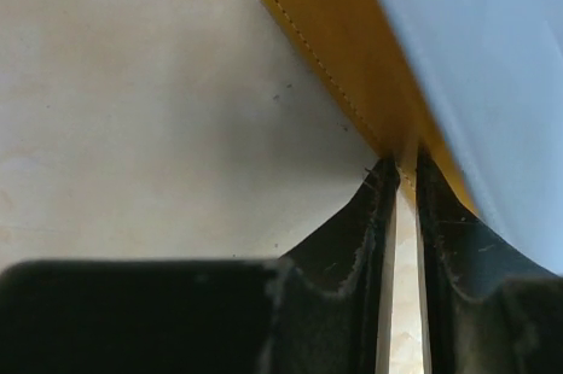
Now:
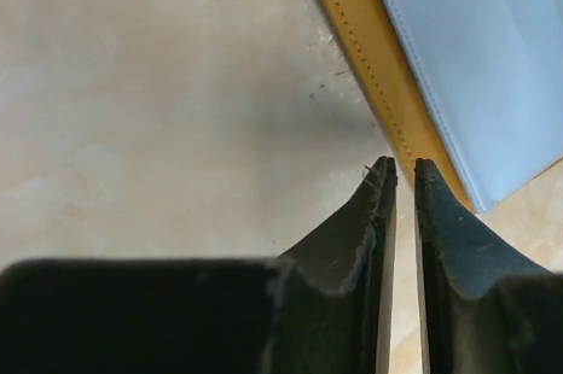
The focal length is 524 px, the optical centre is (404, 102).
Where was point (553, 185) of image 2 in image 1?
hidden
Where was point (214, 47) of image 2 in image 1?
[161, 43]
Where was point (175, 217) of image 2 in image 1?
[119, 234]
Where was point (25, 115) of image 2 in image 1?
out of view
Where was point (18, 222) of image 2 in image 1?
out of view
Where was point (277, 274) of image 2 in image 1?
on the gripper
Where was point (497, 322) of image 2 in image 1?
on the gripper
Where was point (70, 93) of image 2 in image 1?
out of view
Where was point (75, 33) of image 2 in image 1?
out of view
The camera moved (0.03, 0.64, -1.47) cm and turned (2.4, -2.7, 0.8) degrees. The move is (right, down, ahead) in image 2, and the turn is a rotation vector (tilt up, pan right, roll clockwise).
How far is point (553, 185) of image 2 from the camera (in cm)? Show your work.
Match in image 1: hidden, so can't triangulate
Depth by eye ≈ 20.0 cm
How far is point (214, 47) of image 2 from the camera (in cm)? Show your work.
Match in image 1: (161, 43)
Lens distortion: small
With the camera's turn undone = (161, 43) rotated by (-2.4, 2.7, -0.8) degrees = (191, 69)
Disparity in x = 191 - 214 = -23 px
Pixels from centre = 191 - 404 = -213 px
Depth = (focal length × move right - pixels from centre × move ahead) / disparity = (524 × 0.03 - (-213) × (-1.47)) / (-23) = (15.72 - 313.11) / (-23) = -297.39 / (-23) = 12.9 cm
